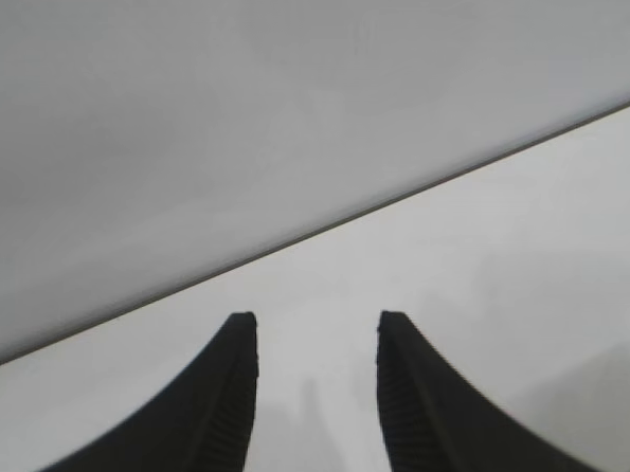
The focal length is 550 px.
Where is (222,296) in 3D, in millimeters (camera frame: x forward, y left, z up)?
(327, 55, -36)

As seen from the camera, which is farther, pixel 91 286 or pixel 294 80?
pixel 91 286

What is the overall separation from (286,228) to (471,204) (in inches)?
4.70

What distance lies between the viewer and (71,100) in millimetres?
199

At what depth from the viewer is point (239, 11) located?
19.6 centimetres

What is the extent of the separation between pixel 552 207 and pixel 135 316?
0.265 metres

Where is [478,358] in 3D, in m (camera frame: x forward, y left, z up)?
(0.306, -0.090, -0.068)

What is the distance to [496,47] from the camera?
0.287 m

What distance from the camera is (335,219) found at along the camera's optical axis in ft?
1.212

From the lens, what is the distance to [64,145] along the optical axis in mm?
216

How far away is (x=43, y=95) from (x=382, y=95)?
158 mm

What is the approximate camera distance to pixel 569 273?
0.326m

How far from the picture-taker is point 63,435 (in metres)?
0.295

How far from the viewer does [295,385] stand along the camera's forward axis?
0.303 m

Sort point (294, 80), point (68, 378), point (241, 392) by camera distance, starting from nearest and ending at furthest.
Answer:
point (241, 392)
point (294, 80)
point (68, 378)

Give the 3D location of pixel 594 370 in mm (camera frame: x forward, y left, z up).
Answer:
(299, -151, -73)

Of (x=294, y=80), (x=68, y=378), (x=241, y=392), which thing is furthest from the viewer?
(x=68, y=378)

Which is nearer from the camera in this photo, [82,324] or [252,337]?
[252,337]

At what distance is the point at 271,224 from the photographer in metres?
0.340

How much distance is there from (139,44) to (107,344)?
0.619 ft

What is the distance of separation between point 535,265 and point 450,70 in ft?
0.422

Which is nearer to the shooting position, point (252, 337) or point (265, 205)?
point (252, 337)

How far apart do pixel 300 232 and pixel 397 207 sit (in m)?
0.065
